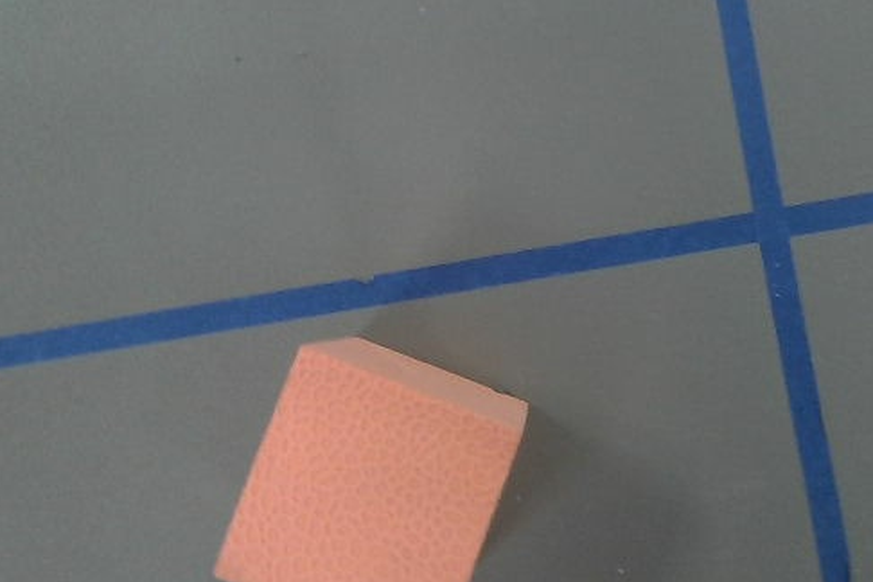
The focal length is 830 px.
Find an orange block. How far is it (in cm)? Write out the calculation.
Location: (383, 464)
Opposite edges: (259, 448), (486, 534)
Apparent span = sqrt((486 - 259)^2 + (534 - 448)^2) = 243 px
Actual span ≈ 6.0 cm
Depth = focal length * actual span / apparent span = 830 * 6.0 / 243 = 20.5 cm
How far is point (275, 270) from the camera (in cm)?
27.2
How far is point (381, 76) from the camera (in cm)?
27.5
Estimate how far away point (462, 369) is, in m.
0.27
